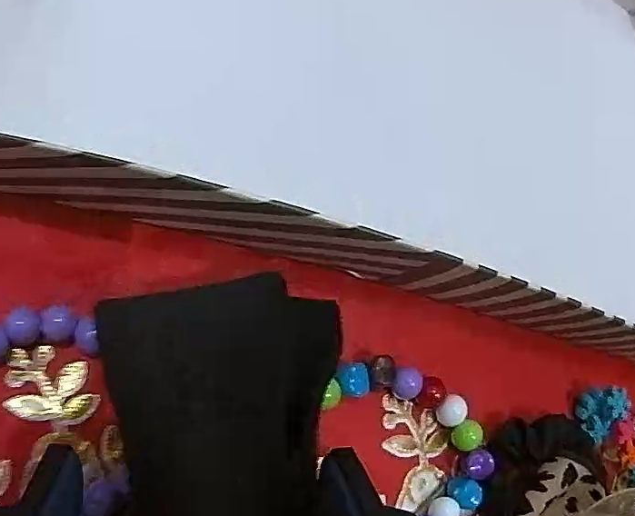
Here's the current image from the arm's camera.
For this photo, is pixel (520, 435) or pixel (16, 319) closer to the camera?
pixel (16, 319)
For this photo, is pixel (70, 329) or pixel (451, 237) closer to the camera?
pixel (70, 329)
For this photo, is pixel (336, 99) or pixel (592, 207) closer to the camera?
pixel (336, 99)
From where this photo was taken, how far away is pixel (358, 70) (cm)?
18.5cm
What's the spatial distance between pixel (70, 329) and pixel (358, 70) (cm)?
12.6cm
